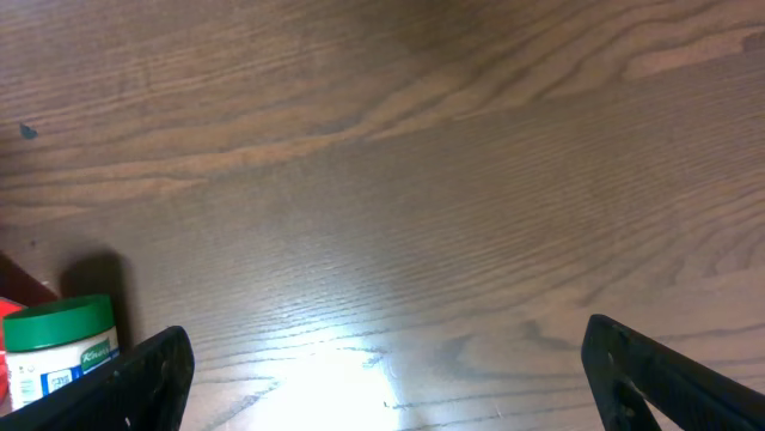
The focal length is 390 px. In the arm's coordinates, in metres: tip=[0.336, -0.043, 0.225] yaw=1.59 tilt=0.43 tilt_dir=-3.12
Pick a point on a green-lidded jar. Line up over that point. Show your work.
Green-lidded jar: pixel (60, 334)
Going straight down, the gripper lands at: (380, 256)
Error right in the image ≈ -0.230 m
Error up in the image ≈ -0.051 m
Image right, in the arm's axes = (cos(yaw), sin(yaw)) = (cos(1.59), sin(1.59)) = (-0.019, 1.000)
Image up, in the arm's axes = (-sin(yaw), cos(yaw)) = (-1.000, -0.019)
Move = error right × image right + error up × image up = -0.230 × (-0.019, 1.000) + (-0.051) × (-1.000, -0.019) = (0.055, -0.229) m
New position = tip + move = (0.336, -0.043) + (0.055, -0.229) = (0.391, -0.272) m
Distance to move = √(0.055² + (-0.229)²) = 0.236 m
Lined up before the move (within 0.02 m)? 0.236 ≥ 0.02, so no
